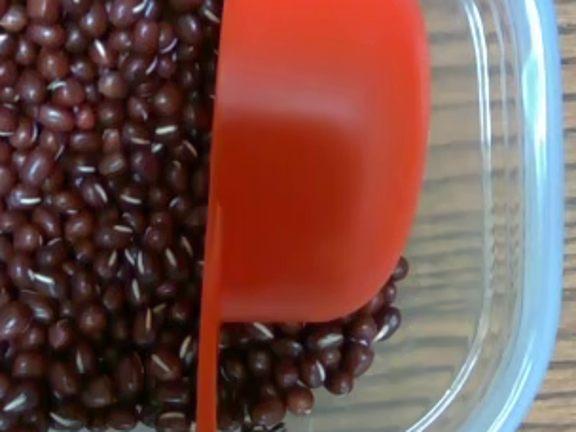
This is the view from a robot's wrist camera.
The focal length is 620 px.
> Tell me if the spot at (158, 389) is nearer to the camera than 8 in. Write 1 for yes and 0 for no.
1
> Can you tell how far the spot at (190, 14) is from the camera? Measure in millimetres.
The camera is 123 mm from the spot at (190, 14).
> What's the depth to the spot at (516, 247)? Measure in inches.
Its depth is about 7.4 in.
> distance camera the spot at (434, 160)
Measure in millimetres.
I'd say 178 mm.
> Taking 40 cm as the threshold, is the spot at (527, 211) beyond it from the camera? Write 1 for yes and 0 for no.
0
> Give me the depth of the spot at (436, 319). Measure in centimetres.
The spot at (436, 319) sits about 18.3 cm away.
